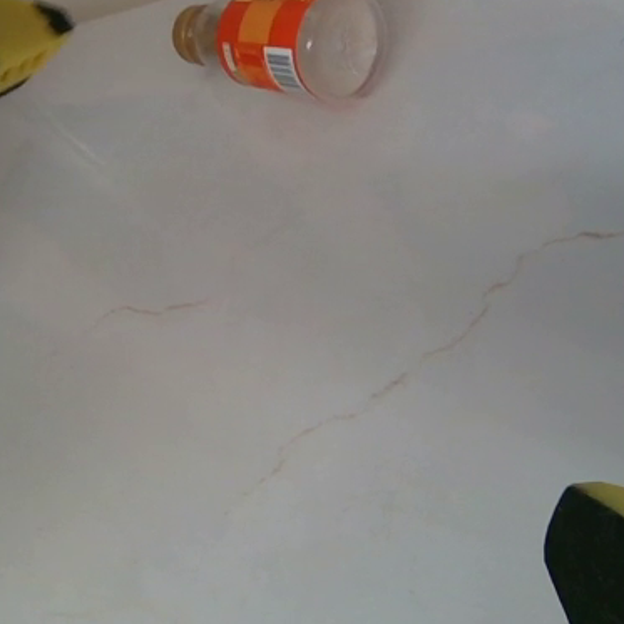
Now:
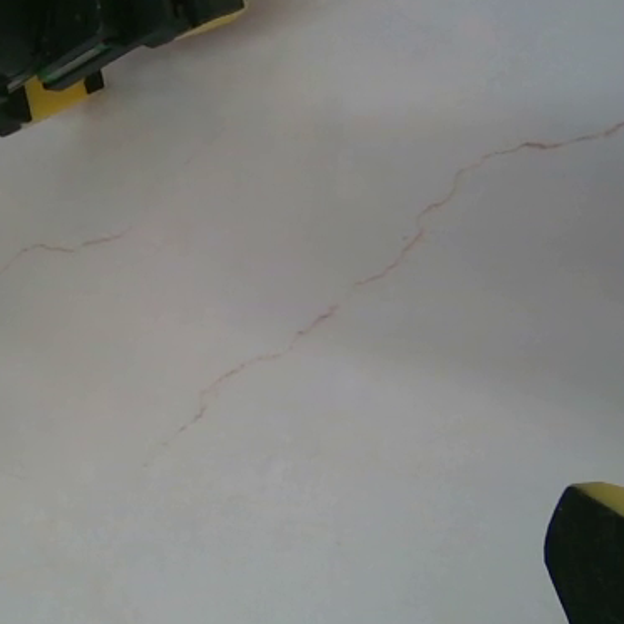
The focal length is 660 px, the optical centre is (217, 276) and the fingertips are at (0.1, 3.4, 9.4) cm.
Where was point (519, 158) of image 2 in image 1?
[577, 246]
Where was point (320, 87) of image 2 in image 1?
[388, 178]
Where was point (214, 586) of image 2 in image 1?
out of view
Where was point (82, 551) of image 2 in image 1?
[164, 591]
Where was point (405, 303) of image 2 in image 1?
[473, 372]
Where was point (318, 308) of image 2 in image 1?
[390, 374]
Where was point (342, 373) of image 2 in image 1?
[413, 434]
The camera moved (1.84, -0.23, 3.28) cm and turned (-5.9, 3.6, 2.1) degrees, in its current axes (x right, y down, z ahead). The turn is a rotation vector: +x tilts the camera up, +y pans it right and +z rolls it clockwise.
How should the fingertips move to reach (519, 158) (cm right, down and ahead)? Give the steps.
Match in image 1: (577, 246)
Lens distortion: small
Without the rotation = (577, 246) rotated by (5.9, -3.6, -2.1) degrees = (526, 167)
Parallax in y = 167 - 158 = 9 px, too small to triangulate
Depth ≈ 23.5 cm
Right of the camera = (x - centre x) · depth / focal length = (519 - 217) · 23.5 / 660 = 10.8 cm
Down from the camera = (y - centre y) · depth / focal length = (158 - 276) · 23.5 / 660 = -4.2 cm
From the fingertips = (right, down, depth) - fingertips = (10.8, -4.2, 23.5) - (0.1, 3.4, 9.4) = (10.7, -7.6, 14.1) cm
Is that point where the fingertips would close? no
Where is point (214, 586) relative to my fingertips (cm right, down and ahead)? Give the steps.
Match in image 1: out of view, so can't triangulate
Depth ≈ 23.1 cm
Right of the camera ≈ -0.1 cm
Down from the camera ≈ 11.0 cm
From the fingertips = (right, down, depth) - fingertips = (-0.1, 11.0, 23.1) - (0.1, 3.4, 9.4) = (-0.2, 7.6, 13.7) cm
Is that point where the fingertips would close? no
